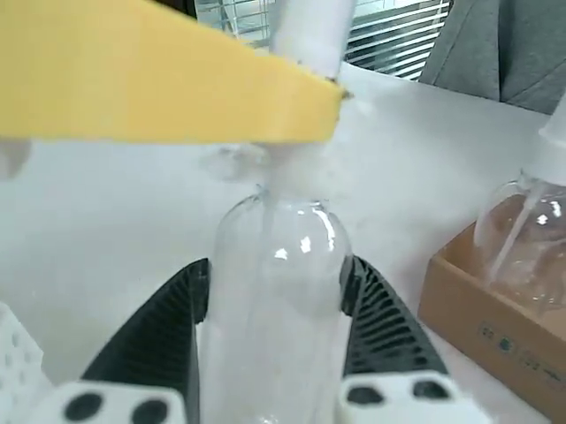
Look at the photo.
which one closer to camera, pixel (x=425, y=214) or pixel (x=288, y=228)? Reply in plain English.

Pixel (x=288, y=228).

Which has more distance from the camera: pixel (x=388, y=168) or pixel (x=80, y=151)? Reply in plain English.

pixel (x=80, y=151)

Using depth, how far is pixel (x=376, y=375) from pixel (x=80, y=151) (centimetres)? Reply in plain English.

Straight line: 46.8 centimetres.

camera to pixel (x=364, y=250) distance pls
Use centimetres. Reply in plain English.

Its depth is about 29.9 centimetres.

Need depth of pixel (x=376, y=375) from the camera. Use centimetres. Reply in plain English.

About 8.2 centimetres.

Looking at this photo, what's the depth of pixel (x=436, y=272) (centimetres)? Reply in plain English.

Pixel (x=436, y=272) sits about 21.6 centimetres away.

